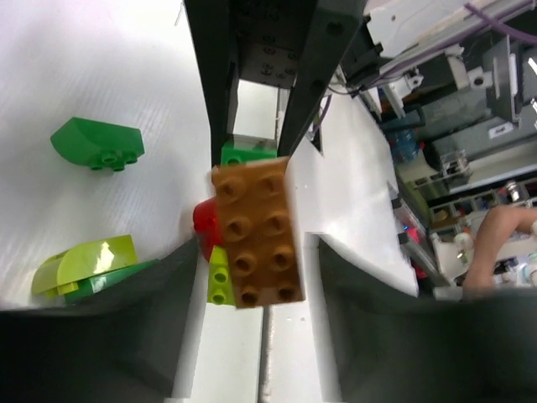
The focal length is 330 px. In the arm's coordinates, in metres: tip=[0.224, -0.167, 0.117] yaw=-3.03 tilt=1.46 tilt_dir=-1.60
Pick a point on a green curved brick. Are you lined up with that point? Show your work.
Green curved brick: pixel (96, 144)
Spot straight below the gripper: (118, 291)
Gap right in the picture ≈ -0.050 m
Gap up in the picture ≈ 0.077 m
Picture right, in the arm's axes = (cos(yaw), sin(yaw)) = (cos(-3.03), sin(-3.03)) = (-0.994, -0.111)
Picture up, in the arm's axes = (-sin(yaw), cos(yaw)) = (0.111, -0.994)
Move = gap right × picture right + gap up × picture up = -0.050 × (-0.994, -0.111) + 0.077 × (0.111, -0.994) = (0.058, -0.071) m
New position = tip + move = (0.224, -0.167) + (0.058, -0.071) = (0.282, -0.238) m
Distance to move = √(0.058² + (-0.071)²) = 0.092 m
Lined up (within 0.02 m)? 0.092 ≥ 0.02, so no
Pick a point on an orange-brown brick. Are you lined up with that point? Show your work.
Orange-brown brick: pixel (252, 210)
Spot straight below the gripper: (118, 291)
Gap right in the picture ≈ -0.020 m, after correcting for the viewing angle (in raw pixels, the point is right of the landing spot)
Gap up in the picture ≈ 0.003 m
Picture right, in the arm's axes = (cos(yaw), sin(yaw)) = (cos(-3.03), sin(-3.03)) = (-0.994, -0.111)
Picture up, in the arm's axes = (-sin(yaw), cos(yaw)) = (0.111, -0.994)
Move = gap right × picture right + gap up × picture up = -0.020 × (-0.994, -0.111) + 0.003 × (0.111, -0.994) = (0.020, -0.001) m
New position = tip + move = (0.224, -0.167) + (0.020, -0.001) = (0.244, -0.168) m
Distance to move = √(0.020² + (-0.001)²) = 0.02002 m
Lined up (within 0.02 m)? 0.02002 ≥ 0.02, so no
